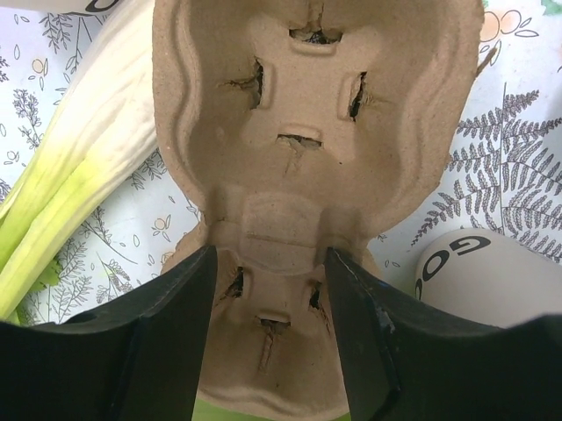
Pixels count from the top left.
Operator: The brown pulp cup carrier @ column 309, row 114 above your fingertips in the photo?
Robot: Yes.
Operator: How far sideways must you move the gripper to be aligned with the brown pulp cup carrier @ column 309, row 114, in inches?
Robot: Something like 0.7 in to the right.
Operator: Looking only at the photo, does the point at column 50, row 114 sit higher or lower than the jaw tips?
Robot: The point at column 50, row 114 is higher in the photo.
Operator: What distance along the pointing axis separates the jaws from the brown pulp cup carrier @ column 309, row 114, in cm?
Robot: 5.3 cm in the pointing direction.
